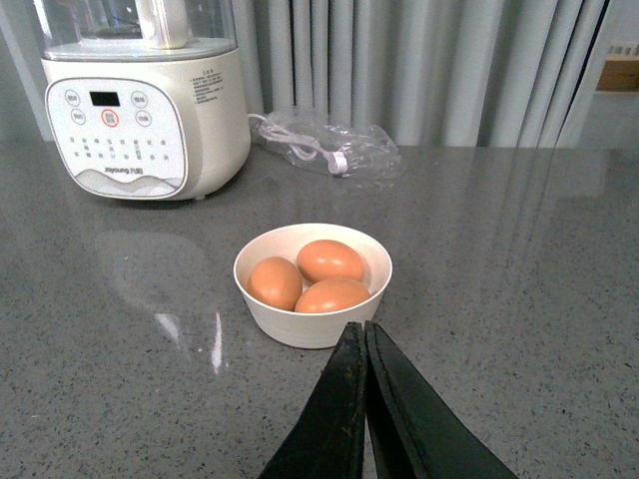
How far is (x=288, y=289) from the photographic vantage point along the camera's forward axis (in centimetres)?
28.9

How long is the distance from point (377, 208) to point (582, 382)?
0.930ft

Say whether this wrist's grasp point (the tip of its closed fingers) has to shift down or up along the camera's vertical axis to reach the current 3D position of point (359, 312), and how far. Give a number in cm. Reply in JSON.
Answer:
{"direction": "down", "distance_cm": 2.3}

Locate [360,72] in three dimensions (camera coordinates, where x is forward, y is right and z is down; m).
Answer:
(0.630, 0.063, -0.274)

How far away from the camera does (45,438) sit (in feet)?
0.752

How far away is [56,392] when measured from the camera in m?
0.256

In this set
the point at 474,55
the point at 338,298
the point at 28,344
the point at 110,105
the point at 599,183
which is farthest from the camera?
the point at 474,55

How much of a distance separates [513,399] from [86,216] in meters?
0.474

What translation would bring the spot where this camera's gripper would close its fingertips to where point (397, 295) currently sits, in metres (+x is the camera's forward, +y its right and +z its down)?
(0.241, 0.058, 0.022)

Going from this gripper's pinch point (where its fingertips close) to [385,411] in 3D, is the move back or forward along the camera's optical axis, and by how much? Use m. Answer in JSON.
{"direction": "back", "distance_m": 0.031}

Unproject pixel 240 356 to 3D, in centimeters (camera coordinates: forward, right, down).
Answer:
(28.3, -5.8, 8.0)

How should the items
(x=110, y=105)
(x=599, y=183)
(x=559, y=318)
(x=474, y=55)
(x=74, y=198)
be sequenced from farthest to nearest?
(x=474, y=55), (x=599, y=183), (x=74, y=198), (x=110, y=105), (x=559, y=318)

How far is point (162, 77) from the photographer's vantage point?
0.395 meters

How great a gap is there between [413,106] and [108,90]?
46.2 cm

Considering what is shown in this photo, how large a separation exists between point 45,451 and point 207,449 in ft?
0.300

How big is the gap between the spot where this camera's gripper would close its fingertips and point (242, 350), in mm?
206

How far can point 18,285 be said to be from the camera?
0.353 meters

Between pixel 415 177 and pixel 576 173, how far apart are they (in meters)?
0.244

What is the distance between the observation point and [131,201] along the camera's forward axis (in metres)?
0.502

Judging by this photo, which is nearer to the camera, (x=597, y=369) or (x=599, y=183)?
(x=597, y=369)

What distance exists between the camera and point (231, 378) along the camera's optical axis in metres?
0.266

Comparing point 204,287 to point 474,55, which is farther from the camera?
point 474,55

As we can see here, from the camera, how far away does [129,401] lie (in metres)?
0.251

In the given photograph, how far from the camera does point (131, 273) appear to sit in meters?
0.369

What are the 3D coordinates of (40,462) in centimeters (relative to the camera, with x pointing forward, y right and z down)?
(21.7, -15.5, 12.0)

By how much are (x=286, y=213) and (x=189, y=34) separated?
21.9 cm

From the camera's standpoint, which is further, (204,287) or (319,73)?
(319,73)
